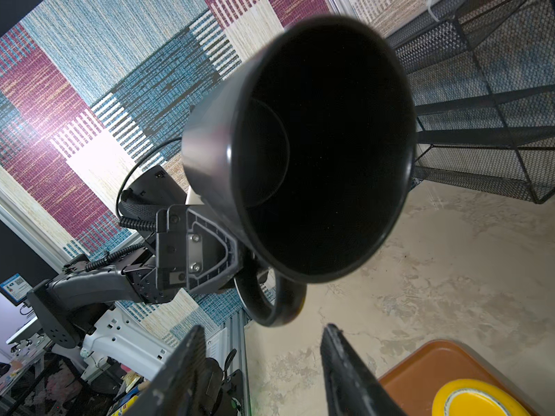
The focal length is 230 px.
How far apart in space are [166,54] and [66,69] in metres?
0.25

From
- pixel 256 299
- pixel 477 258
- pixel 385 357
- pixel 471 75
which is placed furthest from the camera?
pixel 471 75

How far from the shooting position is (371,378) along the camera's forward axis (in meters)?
0.07

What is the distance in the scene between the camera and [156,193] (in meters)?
0.25

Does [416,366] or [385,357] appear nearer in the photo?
[416,366]

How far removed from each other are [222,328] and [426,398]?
60.6 centimetres

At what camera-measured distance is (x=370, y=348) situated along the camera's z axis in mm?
444

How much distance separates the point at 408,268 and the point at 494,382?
0.23 m

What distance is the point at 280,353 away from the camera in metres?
0.56

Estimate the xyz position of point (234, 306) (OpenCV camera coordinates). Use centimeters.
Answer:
(-14.8, 31.3, 79.4)

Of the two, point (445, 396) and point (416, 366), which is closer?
point (445, 396)

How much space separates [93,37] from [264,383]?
873mm

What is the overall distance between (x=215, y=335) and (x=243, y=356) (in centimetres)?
20.1

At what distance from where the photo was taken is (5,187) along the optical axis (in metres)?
0.58

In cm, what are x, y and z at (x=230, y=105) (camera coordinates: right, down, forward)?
(-1.3, -2.6, 6.3)

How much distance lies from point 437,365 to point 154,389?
441mm

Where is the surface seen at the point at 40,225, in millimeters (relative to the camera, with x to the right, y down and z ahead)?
(-669, 47, 619)

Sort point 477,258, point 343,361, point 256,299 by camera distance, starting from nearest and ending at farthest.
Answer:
1. point 343,361
2. point 256,299
3. point 477,258

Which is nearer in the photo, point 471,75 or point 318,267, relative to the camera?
point 318,267

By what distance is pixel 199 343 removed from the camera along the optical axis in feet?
0.27

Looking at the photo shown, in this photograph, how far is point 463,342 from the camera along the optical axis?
36.9cm

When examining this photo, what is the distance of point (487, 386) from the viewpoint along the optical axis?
244 millimetres

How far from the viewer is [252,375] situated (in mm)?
555
